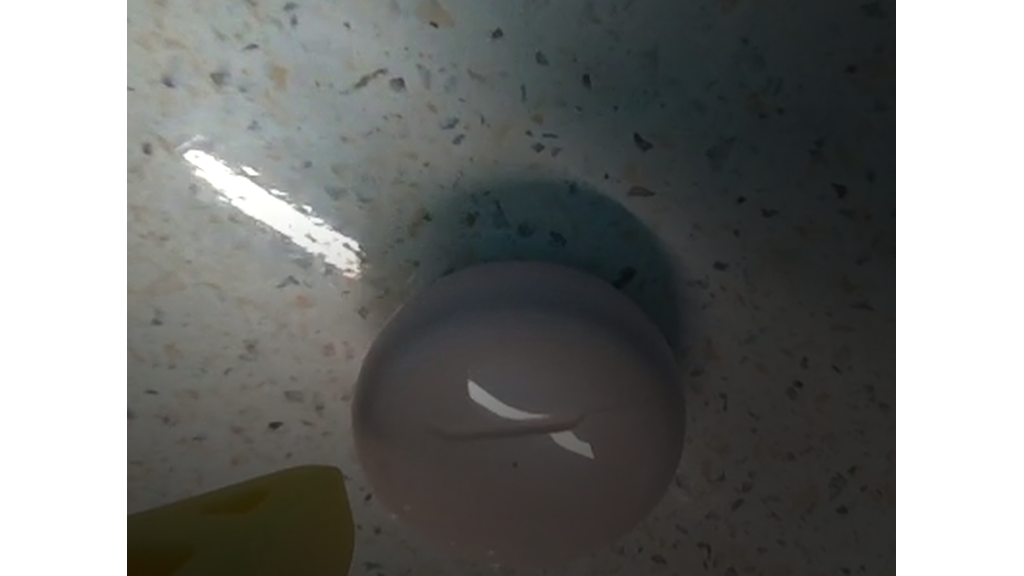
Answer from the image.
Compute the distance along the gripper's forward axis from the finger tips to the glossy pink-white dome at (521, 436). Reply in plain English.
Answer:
1.3 cm in the pointing direction.
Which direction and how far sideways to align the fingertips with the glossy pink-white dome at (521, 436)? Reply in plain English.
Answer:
1.6 cm left to line up with the glossy pink-white dome at (521, 436).
